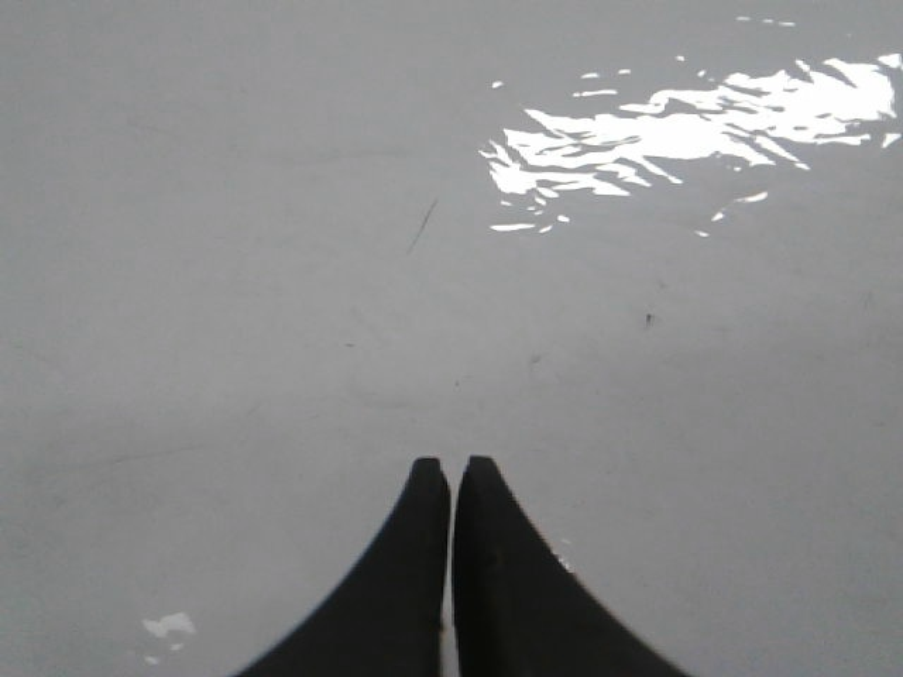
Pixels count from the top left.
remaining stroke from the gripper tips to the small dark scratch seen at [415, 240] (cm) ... 9.1
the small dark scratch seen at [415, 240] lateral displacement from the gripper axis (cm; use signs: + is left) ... +0.9
